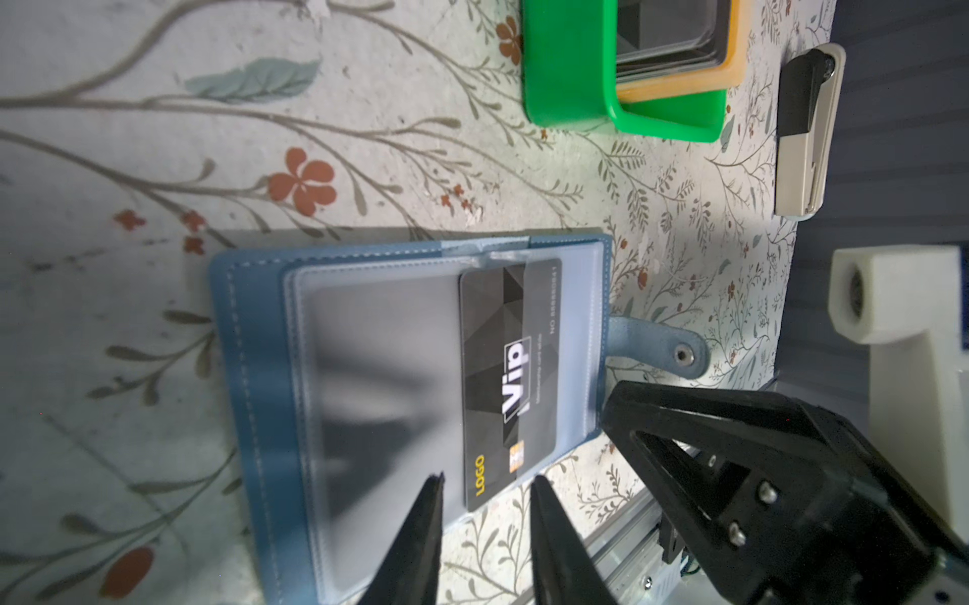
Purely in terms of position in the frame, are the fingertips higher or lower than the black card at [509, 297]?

Lower

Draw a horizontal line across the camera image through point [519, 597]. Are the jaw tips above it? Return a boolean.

True

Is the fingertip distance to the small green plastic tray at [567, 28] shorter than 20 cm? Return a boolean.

True

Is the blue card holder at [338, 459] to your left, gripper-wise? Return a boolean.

True

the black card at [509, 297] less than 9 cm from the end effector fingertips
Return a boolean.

True

